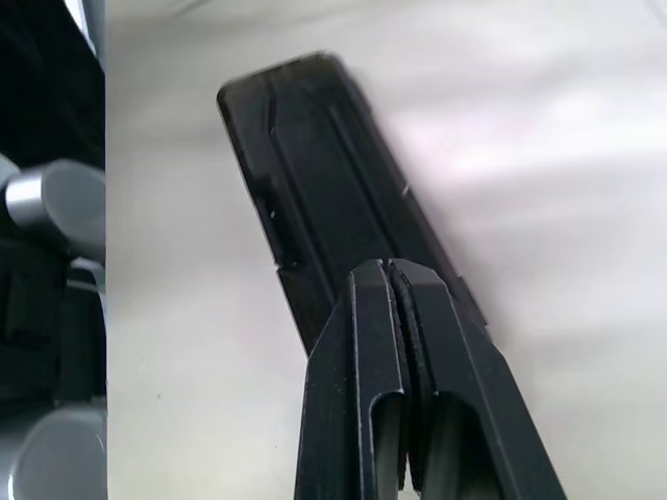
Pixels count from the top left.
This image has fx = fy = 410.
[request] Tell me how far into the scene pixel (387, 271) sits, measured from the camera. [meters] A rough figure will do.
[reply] ~0.08 m.
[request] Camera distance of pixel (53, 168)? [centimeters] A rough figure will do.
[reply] ~40 cm.
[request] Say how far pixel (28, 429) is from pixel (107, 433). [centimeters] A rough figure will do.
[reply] ~17 cm.
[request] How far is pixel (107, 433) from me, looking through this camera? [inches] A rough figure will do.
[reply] ~8 in.
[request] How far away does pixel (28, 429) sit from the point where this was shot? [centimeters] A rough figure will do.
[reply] ~30 cm.
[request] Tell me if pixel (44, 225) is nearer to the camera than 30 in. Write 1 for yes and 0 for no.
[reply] 1
